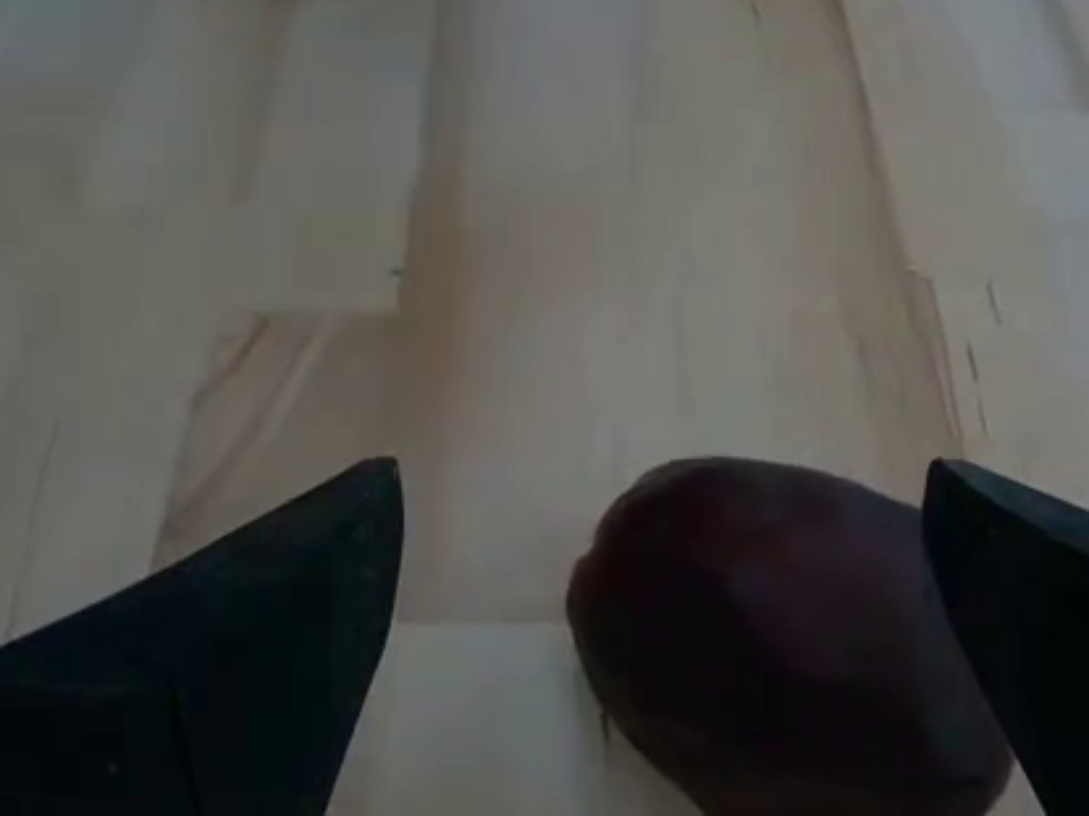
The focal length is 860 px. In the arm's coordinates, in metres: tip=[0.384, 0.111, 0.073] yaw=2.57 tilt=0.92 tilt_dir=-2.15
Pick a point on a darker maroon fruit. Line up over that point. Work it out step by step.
Darker maroon fruit: pixel (762, 636)
Spot straight below the gripper: (650, 593)
Offset right in the image ~ 0.018 m
Offset up in the image ~ -0.008 m
Image right, in the arm's axes = (cos(yaw), sin(yaw)) = (cos(2.57), sin(2.57)) = (-0.841, 0.541)
Image up, in the arm's axes = (-sin(yaw), cos(yaw)) = (-0.541, -0.841)
Move = offset right * image right + offset up * image up = 0.018 * (-0.841, 0.541) + (-0.008) * (-0.541, -0.841) = (-0.011, 0.016) m
Target = tip + move = (0.384, 0.111) + (-0.011, 0.016) = (0.373, 0.127) m
Length of the move = sqrt((-0.011)**2 + 0.016**2) = 0.019 m
Lined up already (within 0.02 m)? 0.019 < 0.02, so yes
